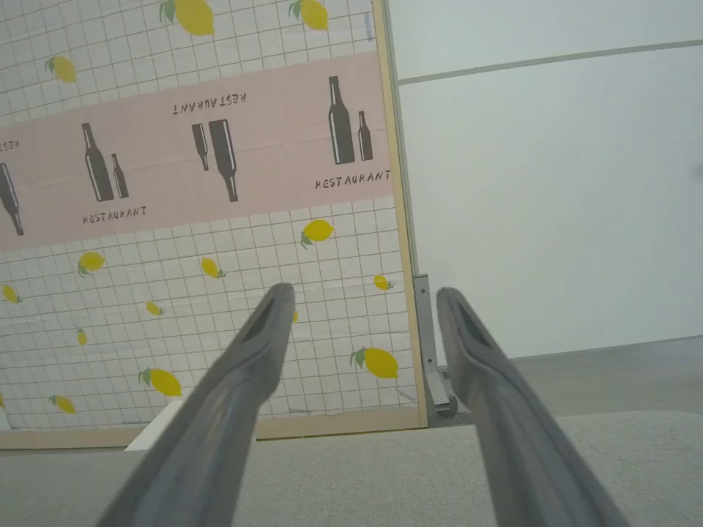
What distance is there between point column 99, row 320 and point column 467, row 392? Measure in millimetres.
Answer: ~1128 millimetres.
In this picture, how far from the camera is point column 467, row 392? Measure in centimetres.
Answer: ~8.4 centimetres.
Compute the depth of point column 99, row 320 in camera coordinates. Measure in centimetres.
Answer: ~95.9 centimetres.
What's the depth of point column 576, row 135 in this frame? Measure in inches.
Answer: ~36.8 inches.
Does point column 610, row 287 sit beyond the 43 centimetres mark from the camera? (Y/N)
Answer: Y.
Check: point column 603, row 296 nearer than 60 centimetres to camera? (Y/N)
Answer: N.
